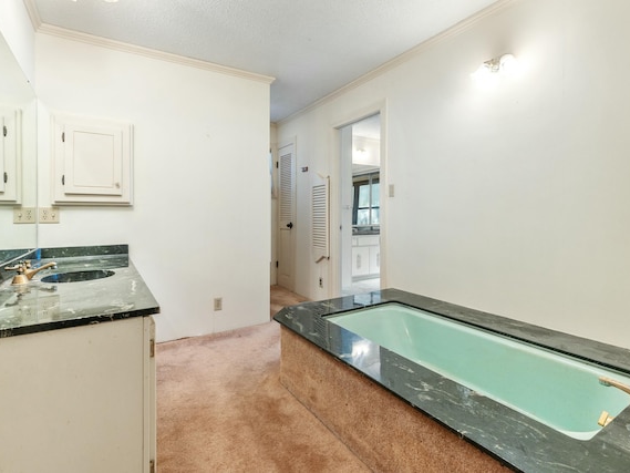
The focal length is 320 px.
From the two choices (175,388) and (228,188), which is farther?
(228,188)

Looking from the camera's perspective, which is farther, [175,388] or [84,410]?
[175,388]

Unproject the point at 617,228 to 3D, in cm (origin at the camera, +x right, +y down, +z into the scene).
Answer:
(151, -4, 158)

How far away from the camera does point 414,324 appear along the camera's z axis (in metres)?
2.07

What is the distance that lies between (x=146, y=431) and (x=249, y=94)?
2.80 meters

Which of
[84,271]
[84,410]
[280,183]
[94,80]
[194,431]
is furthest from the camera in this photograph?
[280,183]

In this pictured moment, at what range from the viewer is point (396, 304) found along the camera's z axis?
87.3 inches

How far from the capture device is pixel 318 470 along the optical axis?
132cm

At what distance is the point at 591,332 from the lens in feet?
5.52

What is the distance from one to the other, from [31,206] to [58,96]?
827mm

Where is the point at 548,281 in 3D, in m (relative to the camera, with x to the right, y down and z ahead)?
(1.36, 0.26, 1.85)

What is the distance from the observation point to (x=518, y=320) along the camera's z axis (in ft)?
6.44

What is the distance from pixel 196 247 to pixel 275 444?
1.82m

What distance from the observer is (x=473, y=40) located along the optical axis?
2202 mm

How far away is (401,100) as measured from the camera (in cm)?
276

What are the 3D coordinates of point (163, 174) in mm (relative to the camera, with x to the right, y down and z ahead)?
(-1242, -509, 2694)

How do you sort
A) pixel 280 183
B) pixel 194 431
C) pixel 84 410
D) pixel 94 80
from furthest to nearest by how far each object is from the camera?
1. pixel 280 183
2. pixel 94 80
3. pixel 194 431
4. pixel 84 410

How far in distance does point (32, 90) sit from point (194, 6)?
3.94 ft

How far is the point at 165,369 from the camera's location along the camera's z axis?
2251mm

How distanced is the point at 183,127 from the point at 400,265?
2186 millimetres

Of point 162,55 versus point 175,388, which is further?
point 162,55

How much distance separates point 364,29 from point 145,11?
147 centimetres

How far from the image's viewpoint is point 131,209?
2588 mm
